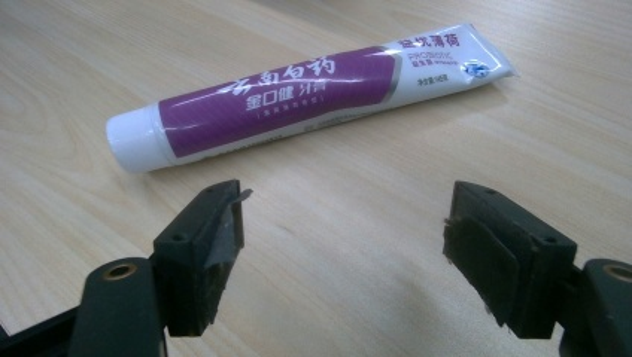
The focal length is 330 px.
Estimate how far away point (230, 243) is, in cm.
8.4
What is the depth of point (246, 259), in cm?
13.5
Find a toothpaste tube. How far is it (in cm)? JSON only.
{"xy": [306, 95], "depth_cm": 14.4}
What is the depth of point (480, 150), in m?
0.155
